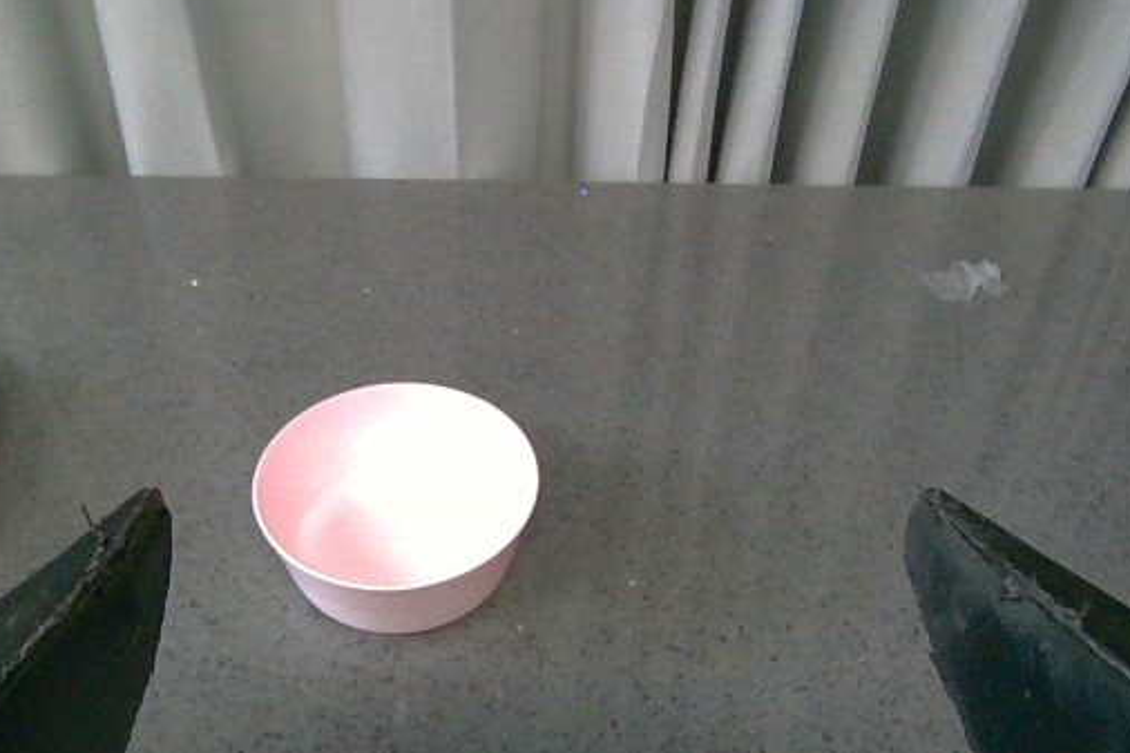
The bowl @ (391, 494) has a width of 11.8 cm.
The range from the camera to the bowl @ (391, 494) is 42.9 cm.
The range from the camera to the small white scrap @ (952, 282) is 60.4 cm.
